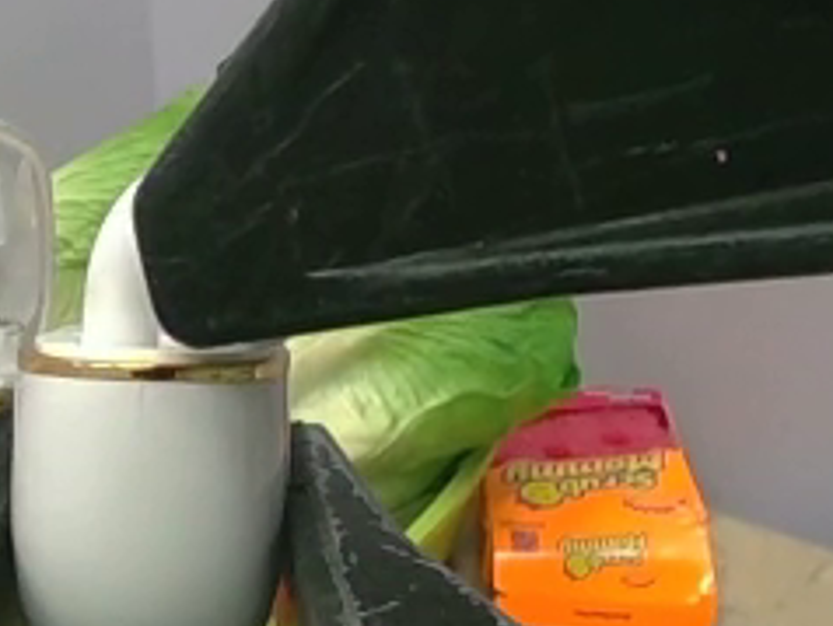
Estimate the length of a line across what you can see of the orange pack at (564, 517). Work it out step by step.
Physical span ≈ 10.6 cm
Edge pixels: (484, 517), (708, 517)
Span in pixels = 708 - 484 = 224 px
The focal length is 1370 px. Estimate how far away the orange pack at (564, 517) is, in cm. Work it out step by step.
Distance from the camera = focal length · physical span / span in pixels = 1370 · 10.6 / 224 = 64.8 cm
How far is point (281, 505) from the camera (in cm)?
11.6
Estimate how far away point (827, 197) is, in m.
0.090
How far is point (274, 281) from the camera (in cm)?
9.9
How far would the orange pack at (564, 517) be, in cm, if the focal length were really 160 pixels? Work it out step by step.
Distance from the camera = focal length · physical span / span in pixels = 160 · 10.6 / 224 = 7.6 cm
